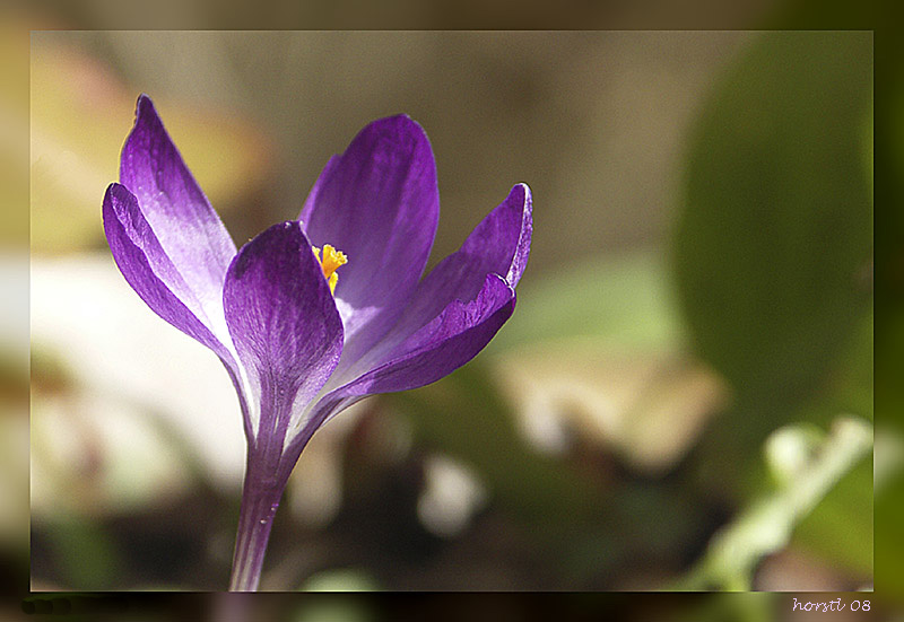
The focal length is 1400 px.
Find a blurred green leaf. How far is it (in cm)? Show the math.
Position in the image: (780, 218)
Opposite edges: (753, 438), (800, 32)
Span in pixels = √((800 - 753)² + (438 - 32)²) = 409 px
Physical span ≈ 5.6 cm
Distance from the camera = focal length · physical span / span in pixels = 1400 · 5.6 / 409 = 19.2 cm
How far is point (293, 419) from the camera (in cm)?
15.8
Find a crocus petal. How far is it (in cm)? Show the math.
Position in the image: (446, 311)
Opposite edges: (324, 419), (530, 195)
Span in pixels = √((530 - 324)² + (419 - 195)²) = 304 px
Physical span ≈ 3.4 cm
Distance from the camera = focal length · physical span / span in pixels = 1400 · 3.4 / 304 = 15.7 cm
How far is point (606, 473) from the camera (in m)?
0.194
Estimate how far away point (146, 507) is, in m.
0.190
